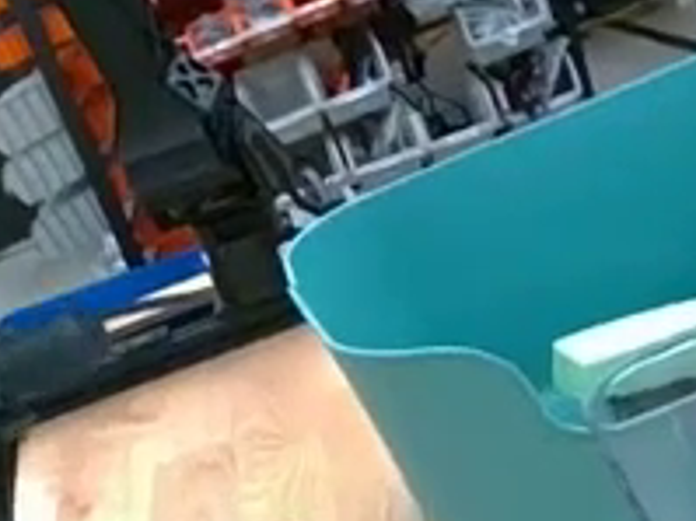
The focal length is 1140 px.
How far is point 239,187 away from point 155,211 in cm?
5.4

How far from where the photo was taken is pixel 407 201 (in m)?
0.506

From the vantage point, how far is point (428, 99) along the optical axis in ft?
7.920

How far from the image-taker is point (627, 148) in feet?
1.699

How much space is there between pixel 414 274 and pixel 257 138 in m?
0.236

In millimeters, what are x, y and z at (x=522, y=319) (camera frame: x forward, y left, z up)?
(523, -75, -27)

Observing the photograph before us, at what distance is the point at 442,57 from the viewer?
239.5 cm

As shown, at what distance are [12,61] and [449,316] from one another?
2.492 meters

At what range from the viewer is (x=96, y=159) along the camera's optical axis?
2703 mm

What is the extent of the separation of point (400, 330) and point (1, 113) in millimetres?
2464

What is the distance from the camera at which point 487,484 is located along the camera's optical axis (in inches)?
14.35

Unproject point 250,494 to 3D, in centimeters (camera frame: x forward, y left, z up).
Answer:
(54.6, 4.8, -11.4)

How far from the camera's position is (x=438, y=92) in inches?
95.18

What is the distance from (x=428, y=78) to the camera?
2.413 metres

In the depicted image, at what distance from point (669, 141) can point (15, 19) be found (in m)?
2.434

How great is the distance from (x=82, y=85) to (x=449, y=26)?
0.866 metres

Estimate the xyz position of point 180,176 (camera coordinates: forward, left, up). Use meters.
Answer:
(0.683, 0.102, 0.050)

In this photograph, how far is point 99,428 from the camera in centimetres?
69.2
